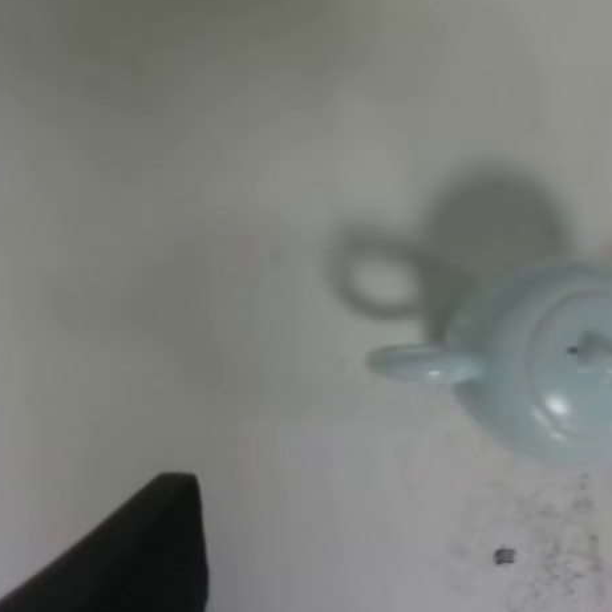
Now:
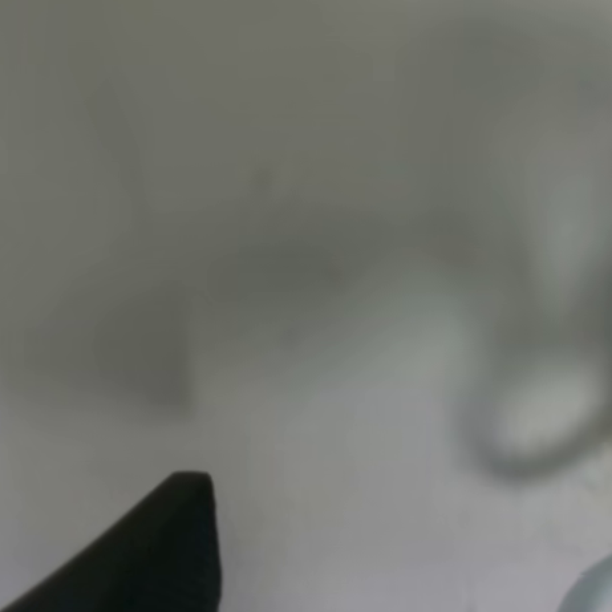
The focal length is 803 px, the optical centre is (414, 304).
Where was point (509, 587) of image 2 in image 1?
[366, 446]
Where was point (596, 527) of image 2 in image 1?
[417, 415]
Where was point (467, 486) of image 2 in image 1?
[343, 383]
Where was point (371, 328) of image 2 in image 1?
[291, 290]
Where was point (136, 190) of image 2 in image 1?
[174, 209]
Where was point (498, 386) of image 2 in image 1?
[361, 328]
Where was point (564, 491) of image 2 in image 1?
[399, 392]
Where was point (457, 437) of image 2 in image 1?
[337, 354]
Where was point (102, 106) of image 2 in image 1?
[161, 168]
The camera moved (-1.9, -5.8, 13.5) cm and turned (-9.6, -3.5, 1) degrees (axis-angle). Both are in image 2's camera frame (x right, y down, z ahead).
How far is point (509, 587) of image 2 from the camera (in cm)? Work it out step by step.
Match in image 1: (366, 446)
Lens distortion: small
Corrected for the turn = (366, 446) rotated by (9.6, 3.5, -1) degrees = (417, 310)
Parallax in y = 310 - 587 = -277 px
Pixels from centre = 310 - 304 = 6 px
Depth = (focal length · move down - pixels from centre · move ahead) / parallax = (803 · (-5.8) - 6 · 13.5) / (-277) = (-4657.4 - 81) / (-277) = -4738.4 / (-277) = 17.1 cm
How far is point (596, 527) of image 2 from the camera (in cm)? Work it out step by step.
Match in image 1: (417, 415)
Lens distortion: small
Corrected for the turn = (417, 415) rotated by (9.6, 3.5, -1) degrees = (467, 279)
Parallax in y = 279 - 527 = -248 px
Pixels from centre = 279 - 304 = -25 px
Depth = (focal length · move down - pixels from centre · move ahead) / parallax = (803 · (-5.8) - (-25) · 13.5) / (-248) = (-4657.4 - (-337.5)) / (-248) = -4319.9 / (-248) = 17.4 cm
